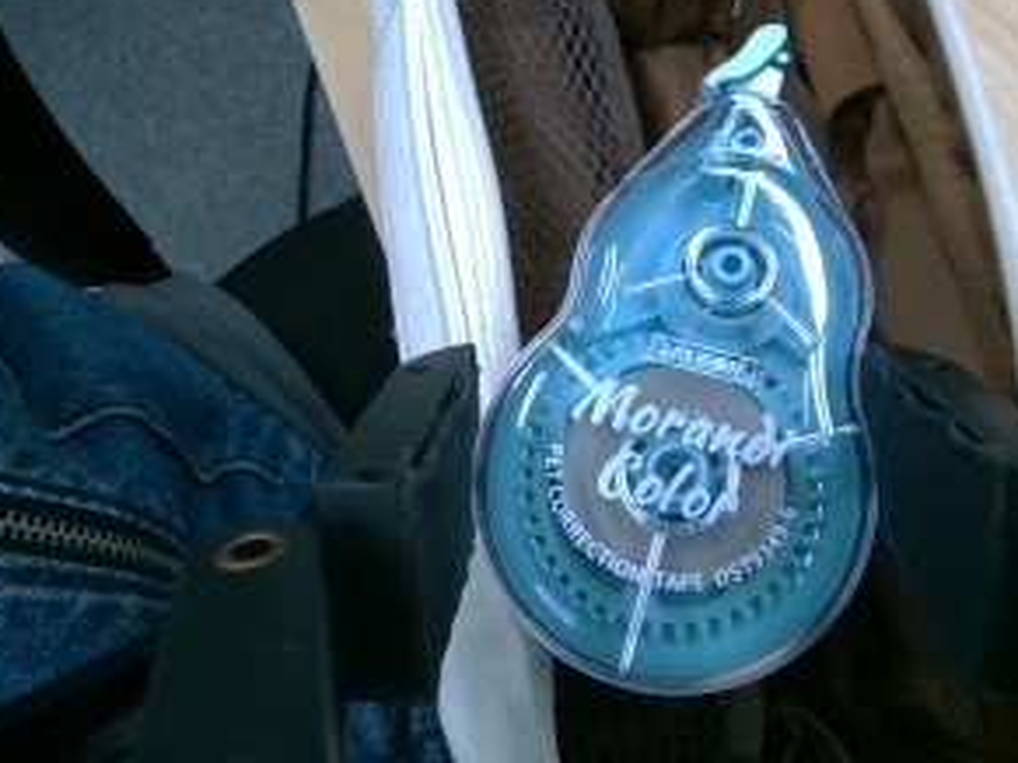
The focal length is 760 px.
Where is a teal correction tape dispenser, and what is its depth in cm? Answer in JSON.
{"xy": [680, 425], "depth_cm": 8.9}
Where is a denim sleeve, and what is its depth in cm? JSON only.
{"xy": [22, 484], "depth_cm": 14.8}
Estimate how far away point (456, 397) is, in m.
0.087
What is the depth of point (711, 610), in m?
0.087
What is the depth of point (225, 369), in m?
0.288
